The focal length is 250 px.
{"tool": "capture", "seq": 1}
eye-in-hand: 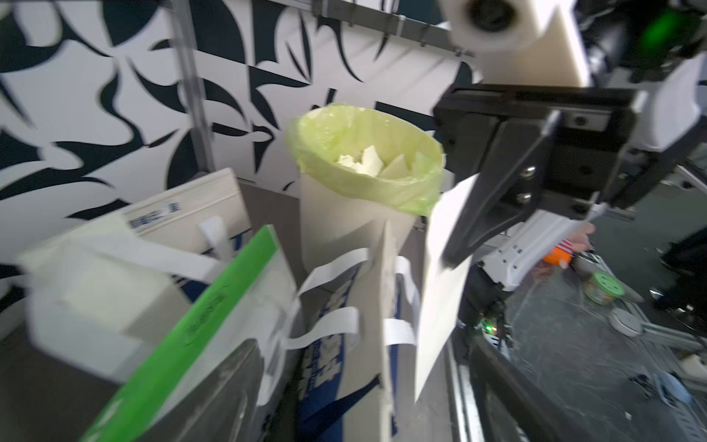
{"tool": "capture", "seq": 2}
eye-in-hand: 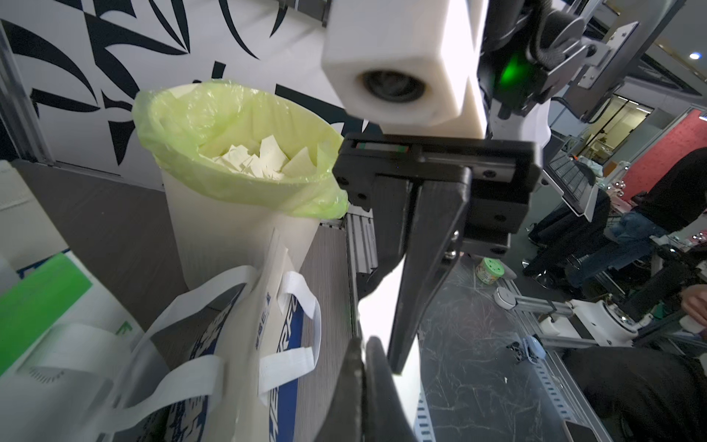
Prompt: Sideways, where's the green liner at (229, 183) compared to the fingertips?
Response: left: 5.6 inches

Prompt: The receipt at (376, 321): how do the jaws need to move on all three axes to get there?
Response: right: 0.2 inches; up: 0.3 inches; forward: 0.3 inches

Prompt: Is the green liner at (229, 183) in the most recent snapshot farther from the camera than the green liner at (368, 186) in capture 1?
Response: nope

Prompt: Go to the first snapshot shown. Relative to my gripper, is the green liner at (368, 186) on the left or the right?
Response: right

